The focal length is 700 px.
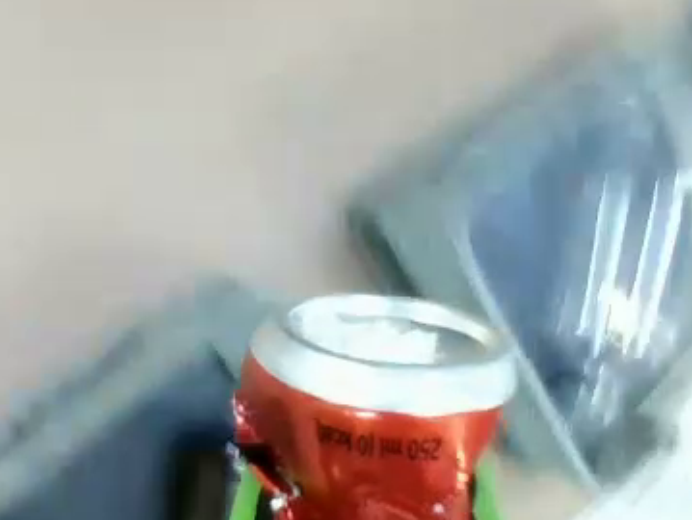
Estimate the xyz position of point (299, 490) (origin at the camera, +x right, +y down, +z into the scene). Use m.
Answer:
(-0.009, 0.043, 0.126)

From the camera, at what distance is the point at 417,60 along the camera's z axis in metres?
0.433

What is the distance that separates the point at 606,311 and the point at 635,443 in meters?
0.109

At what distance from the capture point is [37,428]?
0.346 m

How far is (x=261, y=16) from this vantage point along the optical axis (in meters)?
0.401

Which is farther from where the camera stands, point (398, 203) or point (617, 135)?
point (617, 135)

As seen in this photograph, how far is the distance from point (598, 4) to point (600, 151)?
11.9 cm

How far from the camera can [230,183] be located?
1.282 ft

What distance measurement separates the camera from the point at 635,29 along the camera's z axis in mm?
496

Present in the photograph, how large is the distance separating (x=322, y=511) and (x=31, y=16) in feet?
1.138

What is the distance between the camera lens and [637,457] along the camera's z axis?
14.66 inches

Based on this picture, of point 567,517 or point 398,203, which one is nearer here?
point 398,203

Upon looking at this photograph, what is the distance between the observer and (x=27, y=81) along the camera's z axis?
356 millimetres

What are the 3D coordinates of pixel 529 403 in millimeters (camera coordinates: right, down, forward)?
(93, 71, 342)

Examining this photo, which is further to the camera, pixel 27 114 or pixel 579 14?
pixel 579 14

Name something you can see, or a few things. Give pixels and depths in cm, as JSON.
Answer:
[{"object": "red can", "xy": [367, 503], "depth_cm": 12.3}]

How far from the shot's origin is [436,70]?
0.437 m
